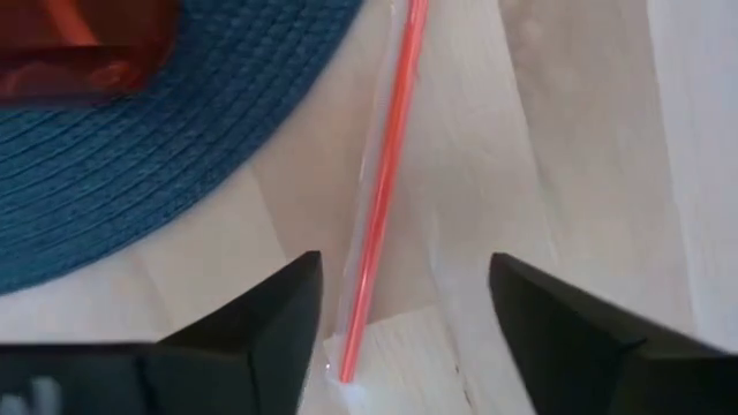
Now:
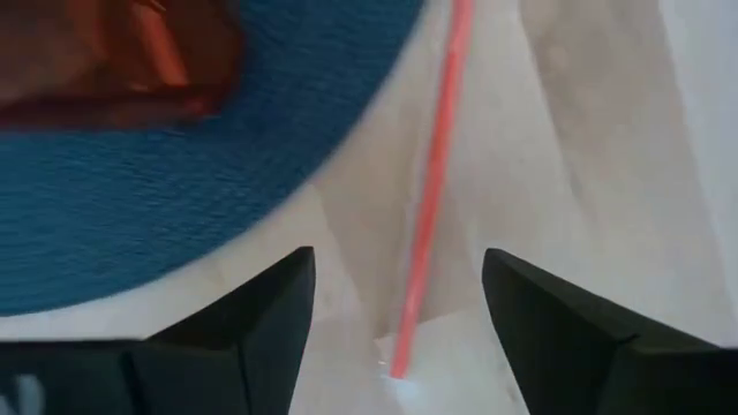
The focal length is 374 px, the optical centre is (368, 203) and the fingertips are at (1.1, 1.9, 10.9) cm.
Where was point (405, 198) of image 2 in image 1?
[356, 183]
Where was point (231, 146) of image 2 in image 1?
[152, 122]
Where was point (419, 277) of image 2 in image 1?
[370, 272]
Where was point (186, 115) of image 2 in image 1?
[102, 85]
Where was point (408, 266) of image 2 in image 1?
[359, 259]
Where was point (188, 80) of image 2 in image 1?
[99, 40]
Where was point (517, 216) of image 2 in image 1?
[480, 208]
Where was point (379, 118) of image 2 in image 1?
[328, 93]
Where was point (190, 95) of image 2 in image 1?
[106, 57]
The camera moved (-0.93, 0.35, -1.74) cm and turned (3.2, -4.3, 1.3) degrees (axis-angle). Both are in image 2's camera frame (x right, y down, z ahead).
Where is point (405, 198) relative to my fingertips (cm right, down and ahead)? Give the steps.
Match in image 1: (356, 183)
Lens distortion: small
Without the rotation = (356, 183) rotated by (-3.2, 4.3, -1.3) degrees = (384, 204)
Shift in x = 384 - 405 = -21 px
Pixels from centre = 384 - 368 = 16 px
Depth = (focal length * move right - pixels from centre * move ahead) / shift = (374 * (-0.93) - 16 * (-1.74)) / (-21) = (-347.82 - (-27.84)) / (-21) = -319.98 / (-21) = 15.2 cm
Right of the camera = (x - centre x) * depth / focal length = (405 - 368) * 15.2 / 374 = 1.5 cm
Down from the camera = (y - centre y) * depth / focal length = (198 - 203) * 15.2 / 374 = -0.2 cm
From the fingertips = (right, down, depth) - fingertips = (1.5, -0.2, 15.2) - (1.1, 1.9, 10.9) = (0.4, -2.1, 4.3) cm
Would the fingertips close on that exact spot? no
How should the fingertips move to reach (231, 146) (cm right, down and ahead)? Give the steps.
Match in image 1: (152, 122)
Lens distortion: small
Without the rotation = (152, 122) rotated by (-3.2, 4.3, -1.3) degrees = (188, 151)
Shift in x = 188 - 231 = -43 px
Pixels from centre = 188 - 368 = -180 px
Depth = (focal length * move right - pixels from centre * move ahead) / shift = (374 * (-0.93) - (-180) * (-1.74)) / (-43) = (-347.82 - 313.2) / (-43) = -661.02 / (-43) = 15.4 cm
Right of the camera = (x - centre x) * depth / focal length = (231 - 368) * 15.4 / 374 = -5.6 cm
Down from the camera = (y - centre y) * depth / focal length = (146 - 203) * 15.4 / 374 = -2.3 cm
From the fingertips = (right, down, depth) - fingertips = (-5.6, -2.3, 15.4) - (1.1, 1.9, 10.9) = (-6.7, -4.2, 4.5) cm
Would the fingertips close on that exact spot? no
